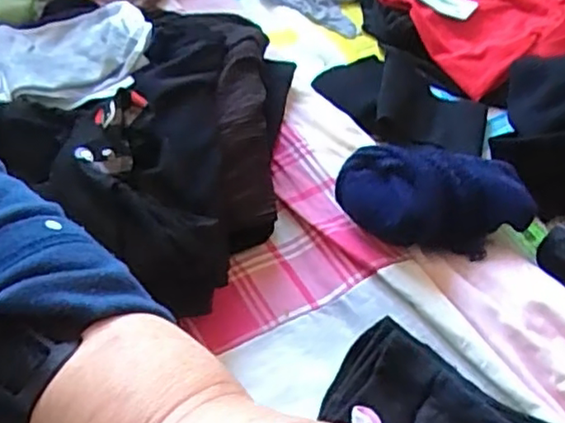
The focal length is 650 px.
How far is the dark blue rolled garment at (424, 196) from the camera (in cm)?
60.3
